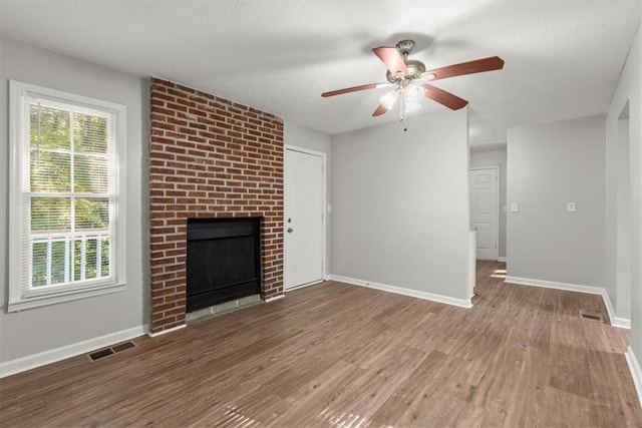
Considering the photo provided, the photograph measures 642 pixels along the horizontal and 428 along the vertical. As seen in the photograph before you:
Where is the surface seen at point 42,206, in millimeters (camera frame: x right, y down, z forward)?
(-2123, -54, 2396)

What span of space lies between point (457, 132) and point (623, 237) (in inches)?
75.3

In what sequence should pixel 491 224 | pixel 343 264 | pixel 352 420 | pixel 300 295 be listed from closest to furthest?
pixel 352 420, pixel 300 295, pixel 343 264, pixel 491 224

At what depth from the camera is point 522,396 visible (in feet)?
6.45

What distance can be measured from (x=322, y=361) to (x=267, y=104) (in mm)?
2763

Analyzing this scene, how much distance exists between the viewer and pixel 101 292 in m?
2.66

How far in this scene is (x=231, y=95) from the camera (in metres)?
3.37

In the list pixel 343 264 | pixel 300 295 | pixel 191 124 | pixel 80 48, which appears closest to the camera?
pixel 80 48

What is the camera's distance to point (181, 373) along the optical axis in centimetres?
226

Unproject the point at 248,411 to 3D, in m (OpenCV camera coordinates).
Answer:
(-0.43, 1.16, 1.84)

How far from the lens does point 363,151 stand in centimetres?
471

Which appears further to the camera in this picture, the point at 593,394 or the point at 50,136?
the point at 50,136

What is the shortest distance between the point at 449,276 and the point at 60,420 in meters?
3.71

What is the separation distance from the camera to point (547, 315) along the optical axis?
343 centimetres

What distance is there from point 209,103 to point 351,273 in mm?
3096

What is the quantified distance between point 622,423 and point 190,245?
3.52 m

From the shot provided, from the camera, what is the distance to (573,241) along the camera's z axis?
4.35 meters

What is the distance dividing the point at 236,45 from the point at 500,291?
4.43 meters

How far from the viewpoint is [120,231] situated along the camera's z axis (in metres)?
2.76

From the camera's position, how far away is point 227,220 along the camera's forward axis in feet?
12.0

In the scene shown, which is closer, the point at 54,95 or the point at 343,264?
the point at 54,95

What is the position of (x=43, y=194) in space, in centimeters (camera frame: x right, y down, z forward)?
(-211, -15, 239)

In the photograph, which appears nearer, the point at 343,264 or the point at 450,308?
the point at 450,308
